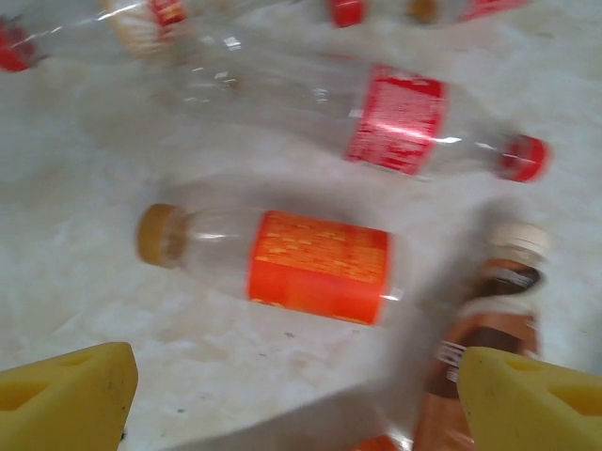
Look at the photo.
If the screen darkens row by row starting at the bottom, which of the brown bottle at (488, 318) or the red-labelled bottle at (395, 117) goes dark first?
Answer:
The brown bottle.
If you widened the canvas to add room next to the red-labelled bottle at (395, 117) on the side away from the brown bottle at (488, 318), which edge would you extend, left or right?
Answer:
Left.
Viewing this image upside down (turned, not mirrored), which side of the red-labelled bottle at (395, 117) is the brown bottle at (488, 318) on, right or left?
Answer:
Left.
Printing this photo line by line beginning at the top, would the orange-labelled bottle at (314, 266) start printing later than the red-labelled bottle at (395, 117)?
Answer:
Yes.
